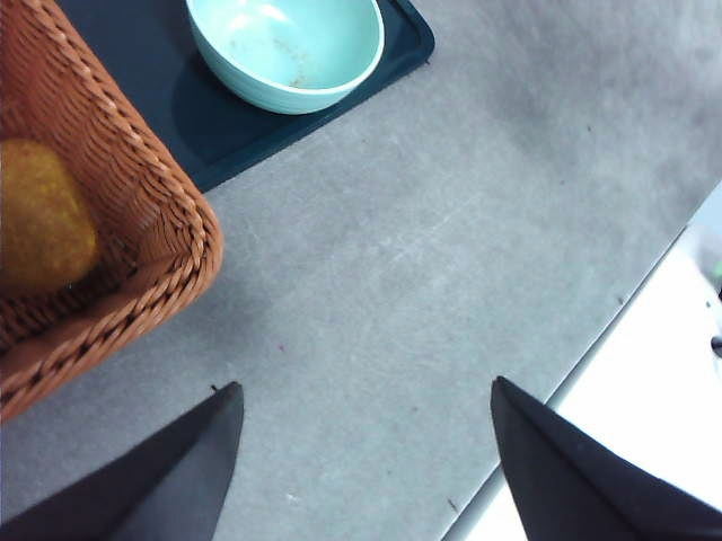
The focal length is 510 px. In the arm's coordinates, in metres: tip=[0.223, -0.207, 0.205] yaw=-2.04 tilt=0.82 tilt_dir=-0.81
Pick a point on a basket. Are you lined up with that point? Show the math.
Basket: at (61, 100)
Going straight down, the gripper lands at: (263, 449)
Error right in the image ≈ -0.120 m
Error up in the image ≈ 0.160 m
Image right, in the arm's axes = (cos(yaw), sin(yaw)) = (cos(-2.04), sin(-2.04)) = (-0.452, -0.892)
Image up, in the arm's axes = (-sin(yaw), cos(yaw)) = (0.892, -0.452)
Move = error right × image right + error up × image up = -0.120 × (-0.452, -0.892) + 0.160 × (0.892, -0.452) = (0.197, 0.035) m
Target = tip + move = (0.223, -0.207) + (0.197, 0.035) = (0.420, -0.172) m
Distance to move = √(0.197² + 0.035²) = 0.200 m
Lined up (within 0.02 m)? 0.200 ≥ 0.02, so no
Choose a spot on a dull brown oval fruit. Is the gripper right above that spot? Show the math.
Dull brown oval fruit: at (49, 230)
Going straight down, the gripper lands at: (263, 449)
Error right in the image ≈ -0.108 m
Error up in the image ≈ 0.084 m
Image right, in the arm's axes = (cos(yaw), sin(yaw)) = (cos(-2.04), sin(-2.04)) = (-0.452, -0.892)
Image up, in the arm's axes = (-sin(yaw), cos(yaw)) = (0.892, -0.452)
Move = error right × image right + error up × image up = -0.108 × (-0.452, -0.892) + 0.084 × (0.892, -0.452) = (0.124, 0.058) m
Target = tip + move = (0.223, -0.207) + (0.124, 0.058) = (0.347, -0.149) m
Distance to move = √(0.124² + 0.058²) = 0.137 m
Lined up (within 0.02 m)? 0.137 ≥ 0.02, so no
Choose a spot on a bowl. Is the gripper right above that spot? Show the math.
Bowl: at (291, 56)
Going straight down, the gripper lands at: (263, 449)
Error right in the image ≈ -0.002 m
Error up in the image ≈ 0.259 m
Image right, in the arm's axes = (cos(yaw), sin(yaw)) = (cos(-2.04), sin(-2.04)) = (-0.452, -0.892)
Image up, in the arm's axes = (-sin(yaw), cos(yaw)) = (0.892, -0.452)
Move = error right × image right + error up × image up = -0.002 × (-0.452, -0.892) + 0.259 × (0.892, -0.452) = (0.232, -0.115) m
Target = tip + move = (0.223, -0.207) + (0.232, -0.115) = (0.455, -0.322) m
Distance to move = √(0.232² + (-0.115)²) = 0.259 m
Lined up (within 0.02 m)? 0.259 ≥ 0.02, so no
